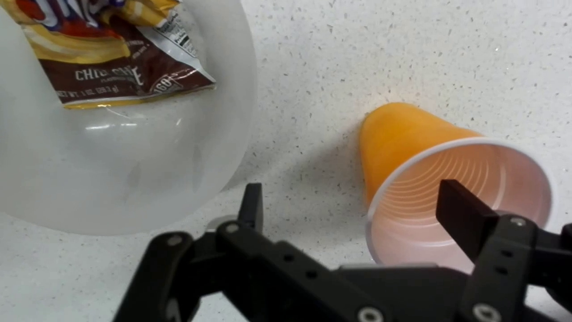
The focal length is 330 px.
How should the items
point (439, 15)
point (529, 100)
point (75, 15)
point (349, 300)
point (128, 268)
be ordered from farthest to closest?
point (128, 268) → point (529, 100) → point (439, 15) → point (75, 15) → point (349, 300)

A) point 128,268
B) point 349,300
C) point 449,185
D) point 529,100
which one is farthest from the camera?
point 128,268

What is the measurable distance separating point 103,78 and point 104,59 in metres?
0.020

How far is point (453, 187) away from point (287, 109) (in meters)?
0.148

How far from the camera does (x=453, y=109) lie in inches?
10.26

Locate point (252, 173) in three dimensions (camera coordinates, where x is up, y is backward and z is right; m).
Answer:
(-0.011, -0.287, -0.031)

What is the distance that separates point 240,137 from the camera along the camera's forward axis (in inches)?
8.31

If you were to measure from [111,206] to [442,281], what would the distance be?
0.223m

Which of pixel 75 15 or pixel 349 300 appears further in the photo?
pixel 75 15

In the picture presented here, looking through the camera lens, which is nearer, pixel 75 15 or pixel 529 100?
pixel 75 15

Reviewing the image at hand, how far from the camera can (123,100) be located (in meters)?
0.248

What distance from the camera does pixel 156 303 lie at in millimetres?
82

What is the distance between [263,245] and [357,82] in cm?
18.5

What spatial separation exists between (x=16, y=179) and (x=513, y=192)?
0.319 metres

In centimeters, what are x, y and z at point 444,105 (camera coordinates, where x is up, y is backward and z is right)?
(4.4, -25.9, 12.4)

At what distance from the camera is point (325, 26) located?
235 millimetres

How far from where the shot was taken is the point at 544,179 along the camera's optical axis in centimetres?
16.2

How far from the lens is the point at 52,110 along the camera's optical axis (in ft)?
0.851

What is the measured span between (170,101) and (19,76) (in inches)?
4.53

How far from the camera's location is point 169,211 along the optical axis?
0.730 ft

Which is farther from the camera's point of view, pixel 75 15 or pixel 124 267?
pixel 124 267

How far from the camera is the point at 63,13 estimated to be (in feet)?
0.657

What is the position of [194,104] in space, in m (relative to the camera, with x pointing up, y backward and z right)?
(0.044, -0.252, -0.072)
